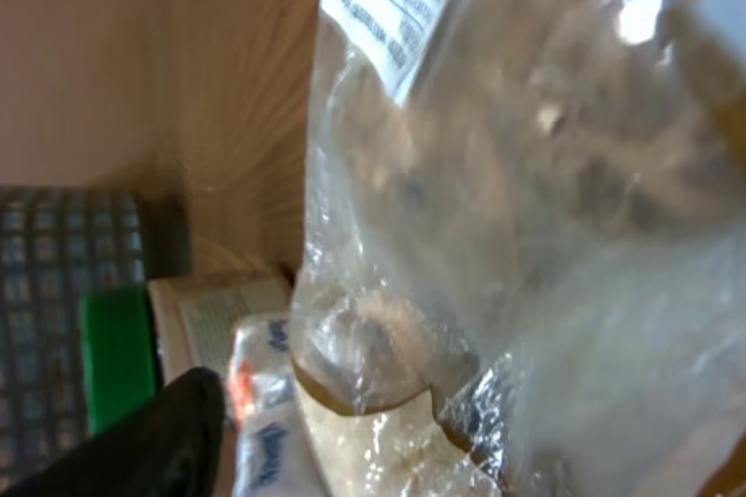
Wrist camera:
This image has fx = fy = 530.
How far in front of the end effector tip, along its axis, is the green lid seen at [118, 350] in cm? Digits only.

9.9

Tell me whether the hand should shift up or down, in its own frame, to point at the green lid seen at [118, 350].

down

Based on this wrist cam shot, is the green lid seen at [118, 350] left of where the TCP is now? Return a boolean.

true

